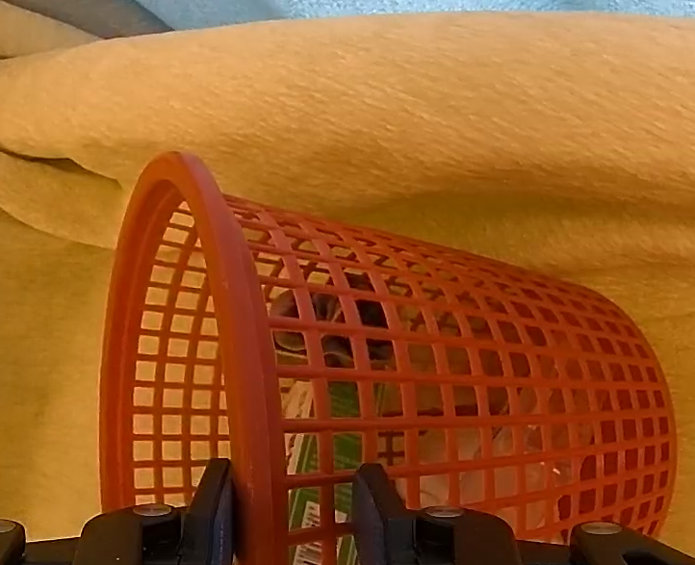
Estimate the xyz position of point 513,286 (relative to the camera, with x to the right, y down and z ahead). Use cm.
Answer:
(4.3, 0.1, 18.3)

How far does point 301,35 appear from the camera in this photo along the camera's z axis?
26.8 centimetres

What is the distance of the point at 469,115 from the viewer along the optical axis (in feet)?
0.736

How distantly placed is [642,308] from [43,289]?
381 millimetres

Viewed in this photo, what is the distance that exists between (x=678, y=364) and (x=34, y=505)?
43.2cm

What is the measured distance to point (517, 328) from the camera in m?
0.171

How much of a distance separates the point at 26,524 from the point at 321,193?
358 mm

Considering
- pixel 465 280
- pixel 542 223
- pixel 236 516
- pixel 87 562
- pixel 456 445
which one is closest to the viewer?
pixel 87 562

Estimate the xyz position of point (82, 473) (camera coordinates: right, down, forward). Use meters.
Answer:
(-0.182, 0.131, 0.461)

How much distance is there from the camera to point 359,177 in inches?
10.55

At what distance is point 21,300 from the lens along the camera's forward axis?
460 mm

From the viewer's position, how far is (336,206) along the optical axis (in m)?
0.294

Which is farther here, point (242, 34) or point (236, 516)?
point (242, 34)

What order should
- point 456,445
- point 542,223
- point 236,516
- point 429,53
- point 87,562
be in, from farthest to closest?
1. point 542,223
2. point 429,53
3. point 456,445
4. point 236,516
5. point 87,562

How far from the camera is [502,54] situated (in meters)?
0.217

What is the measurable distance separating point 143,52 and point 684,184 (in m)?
0.243

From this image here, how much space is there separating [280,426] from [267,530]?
17mm

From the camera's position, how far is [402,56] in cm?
23.8

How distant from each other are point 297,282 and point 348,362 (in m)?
0.020

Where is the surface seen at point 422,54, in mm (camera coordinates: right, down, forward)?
(26, -77, 233)

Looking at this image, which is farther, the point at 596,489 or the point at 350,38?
the point at 350,38

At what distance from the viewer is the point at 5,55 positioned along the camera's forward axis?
42.9cm
